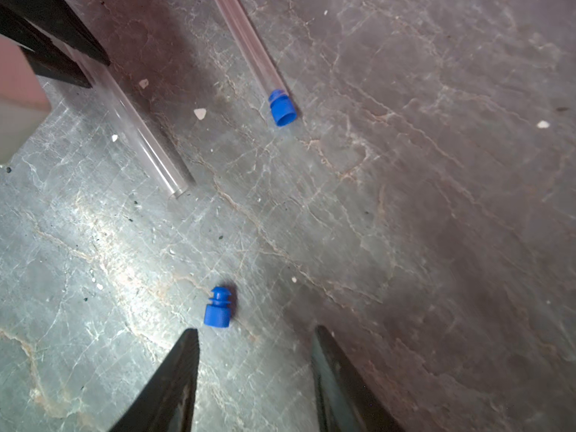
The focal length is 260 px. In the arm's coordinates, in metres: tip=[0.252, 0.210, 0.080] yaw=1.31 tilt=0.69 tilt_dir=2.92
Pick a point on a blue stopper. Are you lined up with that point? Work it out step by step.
Blue stopper: pixel (217, 316)
Going straight down, the gripper lands at: (257, 312)
Offset right in the picture ≈ -0.024 m
Offset up in the picture ≈ 0.000 m
Picture right, in the arm's axes = (cos(yaw), sin(yaw)) = (cos(1.31), sin(1.31)) = (0.258, 0.966)
Picture up, in the arm's axes = (-sin(yaw), cos(yaw)) = (-0.966, 0.258)
Move = offset right · picture right + offset up · picture up = -0.024 · (0.258, 0.966) + 0.000 · (-0.966, 0.258) = (-0.006, -0.023) m
Target = tip + move = (0.252, 0.210) + (-0.006, -0.023) = (0.246, 0.187) m
Distance to move = √((-0.006)² + (-0.023)²) = 0.024 m
Lined up (within 0.02 m)? 0.024 ≥ 0.02, so no
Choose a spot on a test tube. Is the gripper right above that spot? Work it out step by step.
Test tube: pixel (255, 54)
Going straight down, the gripper lands at: (257, 312)
Offset right in the picture ≈ -0.003 m
Offset up in the picture ≈ 0.169 m
Picture right, in the arm's axes = (cos(yaw), sin(yaw)) = (cos(1.31), sin(1.31)) = (0.258, 0.966)
Picture up, in the arm's axes = (-sin(yaw), cos(yaw)) = (-0.966, 0.258)
Move = offset right · picture right + offset up · picture up = -0.003 · (0.258, 0.966) + 0.169 · (-0.966, 0.258) = (-0.164, 0.041) m
Target = tip + move = (0.252, 0.210) + (-0.164, 0.041) = (0.088, 0.251) m
Distance to move = √((-0.164)² + 0.041²) = 0.169 m
Lined up (within 0.02 m)? 0.169 ≥ 0.02, so no
